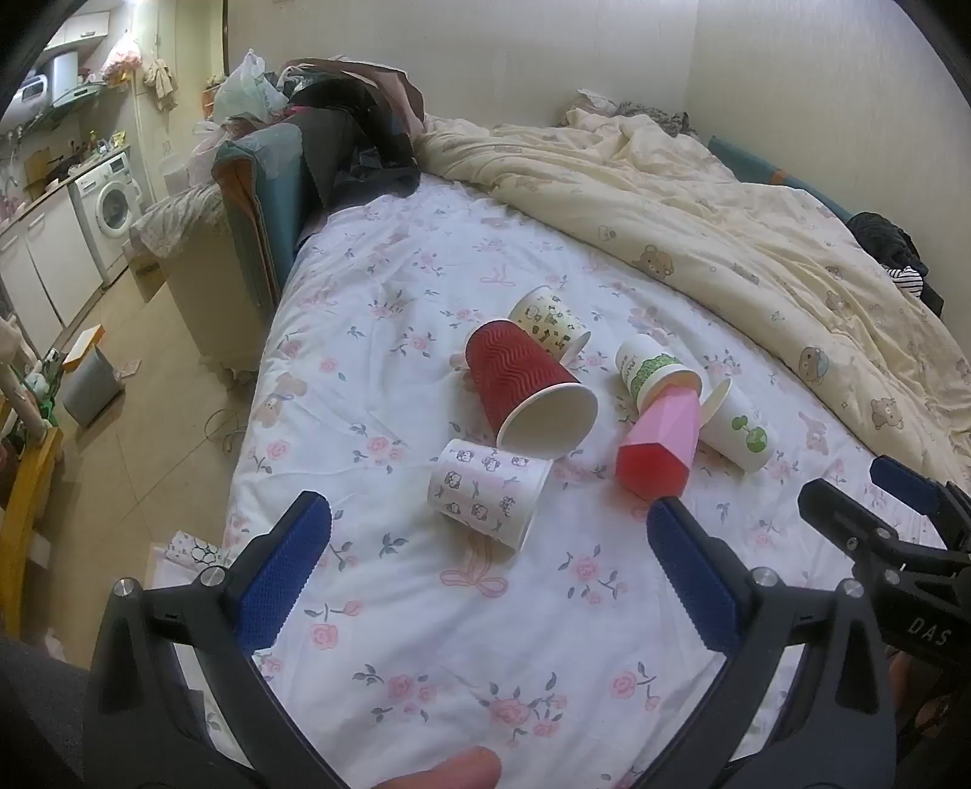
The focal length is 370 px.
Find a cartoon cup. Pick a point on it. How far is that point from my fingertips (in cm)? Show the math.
Where the fingertips would meet: pixel (487, 486), depth ≈ 13.1 cm
Cartoon cup: pixel (490, 488), depth ≈ 22.7 cm
Forward = object depth - fingertip depth = 22.7 - 13.1 = 9.6 cm
Right of the fingertips ≈ 0.2 cm
Down from the fingertips ≈ 2.7 cm
Straight-line distance = sqrt(forward^2 + right^2 + down^2) = sqrt(9.6^2 + 0.2^2 + 2.7^2) = 10.0 cm
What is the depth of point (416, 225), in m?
0.576
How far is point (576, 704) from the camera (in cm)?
17.2
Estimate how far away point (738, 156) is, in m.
0.994
